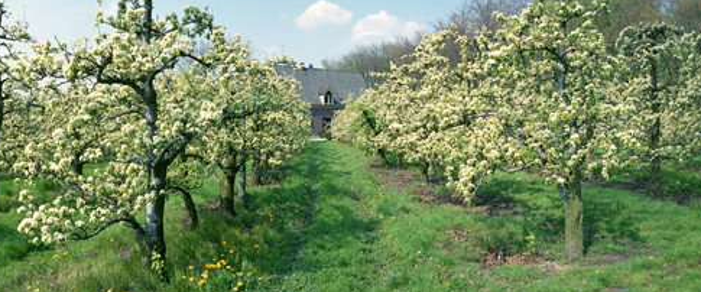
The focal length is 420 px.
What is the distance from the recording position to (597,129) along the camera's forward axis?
1233 cm

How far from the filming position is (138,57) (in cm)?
876

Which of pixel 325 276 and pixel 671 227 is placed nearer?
pixel 325 276

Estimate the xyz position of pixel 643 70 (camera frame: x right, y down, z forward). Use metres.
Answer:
(13.68, -3.56, 20.00)

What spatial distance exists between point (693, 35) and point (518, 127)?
11.3 meters

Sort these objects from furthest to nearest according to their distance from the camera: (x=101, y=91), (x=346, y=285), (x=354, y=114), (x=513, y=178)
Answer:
(x=354, y=114) → (x=513, y=178) → (x=346, y=285) → (x=101, y=91)

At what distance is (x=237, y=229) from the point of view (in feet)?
46.3

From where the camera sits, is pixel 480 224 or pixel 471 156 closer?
pixel 471 156

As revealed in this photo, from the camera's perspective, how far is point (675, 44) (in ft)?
58.8

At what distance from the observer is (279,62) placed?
11513 millimetres

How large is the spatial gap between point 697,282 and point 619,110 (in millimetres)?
4161

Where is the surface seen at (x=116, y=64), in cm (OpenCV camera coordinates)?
(-479, -167, 846)

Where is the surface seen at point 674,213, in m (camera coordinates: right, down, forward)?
(12.12, 2.51, 16.23)

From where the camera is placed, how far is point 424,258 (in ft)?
41.1

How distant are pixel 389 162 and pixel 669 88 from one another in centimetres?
1873

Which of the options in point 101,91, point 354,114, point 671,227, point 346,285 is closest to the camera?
point 101,91

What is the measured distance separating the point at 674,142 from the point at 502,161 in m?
11.6

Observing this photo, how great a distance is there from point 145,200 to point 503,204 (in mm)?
14818

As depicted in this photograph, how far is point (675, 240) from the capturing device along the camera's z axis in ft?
43.1

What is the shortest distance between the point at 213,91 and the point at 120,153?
4.64 m

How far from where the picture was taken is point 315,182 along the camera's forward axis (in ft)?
84.4

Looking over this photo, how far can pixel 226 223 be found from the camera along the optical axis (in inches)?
572

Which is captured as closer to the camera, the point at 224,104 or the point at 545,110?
the point at 224,104
